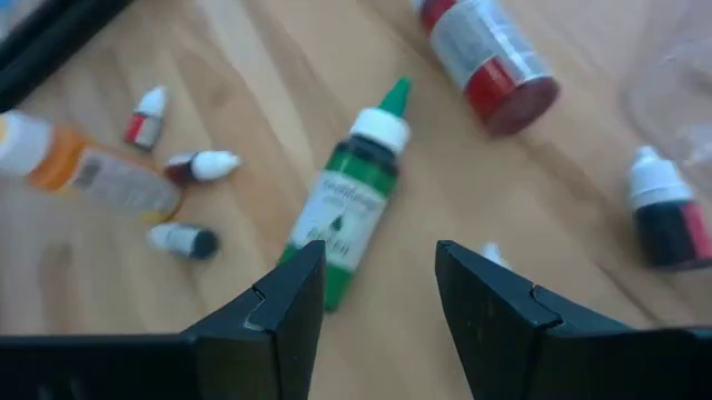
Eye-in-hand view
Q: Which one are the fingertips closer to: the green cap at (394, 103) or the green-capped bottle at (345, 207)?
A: green-capped bottle
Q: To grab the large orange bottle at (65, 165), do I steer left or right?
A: left
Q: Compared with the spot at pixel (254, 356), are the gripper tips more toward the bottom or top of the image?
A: Top
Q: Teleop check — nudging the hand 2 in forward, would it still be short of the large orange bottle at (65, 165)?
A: Yes
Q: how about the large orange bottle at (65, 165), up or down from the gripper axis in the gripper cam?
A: up
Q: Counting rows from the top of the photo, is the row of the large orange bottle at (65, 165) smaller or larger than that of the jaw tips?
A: Smaller
